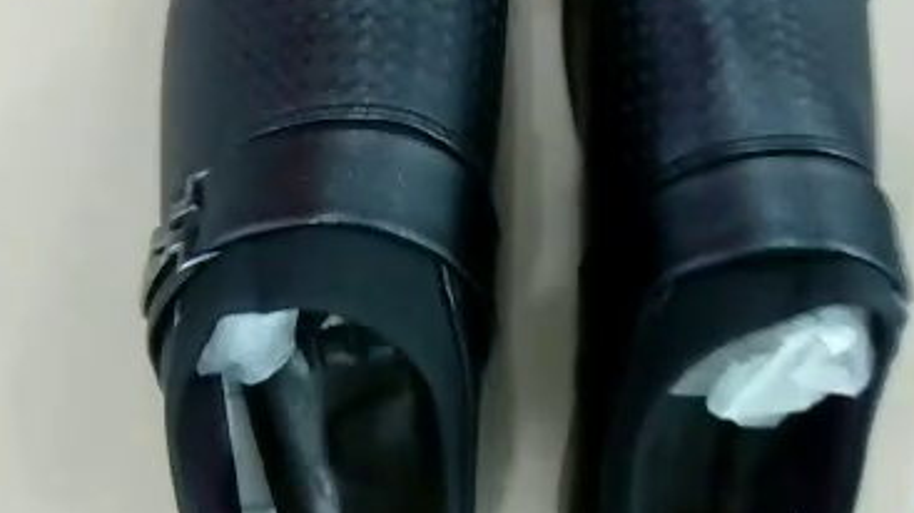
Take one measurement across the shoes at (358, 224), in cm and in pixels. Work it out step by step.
Real span ≈ 7.1 cm
Edges: (161, 216), (497, 230)
Span in pixels = √((497 − 161)² + (230 − 216)²) = 336 px
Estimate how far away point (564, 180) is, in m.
0.255
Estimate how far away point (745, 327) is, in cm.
17.1
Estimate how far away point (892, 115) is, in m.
0.264
